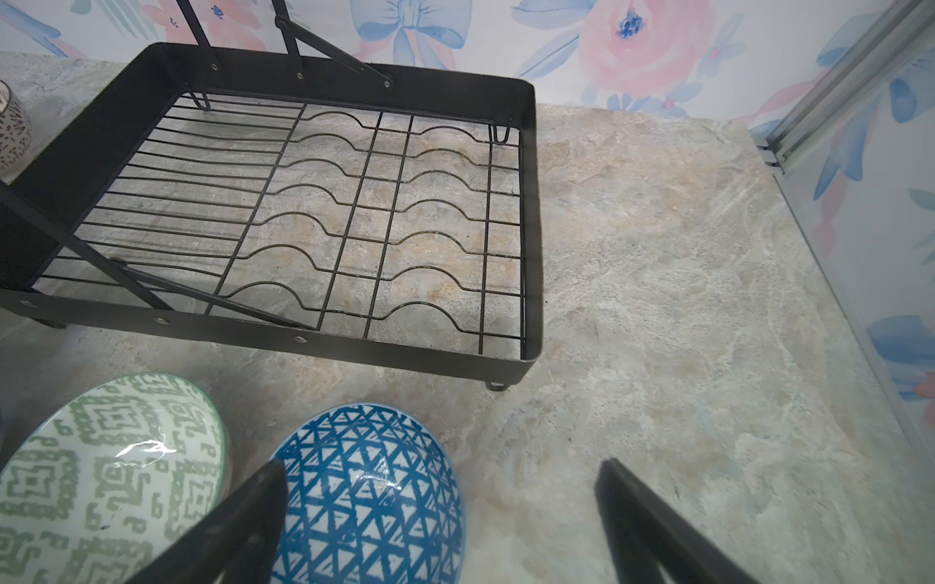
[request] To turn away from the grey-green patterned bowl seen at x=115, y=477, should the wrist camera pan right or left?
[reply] right
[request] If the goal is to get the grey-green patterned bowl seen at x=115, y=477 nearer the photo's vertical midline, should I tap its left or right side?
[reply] left
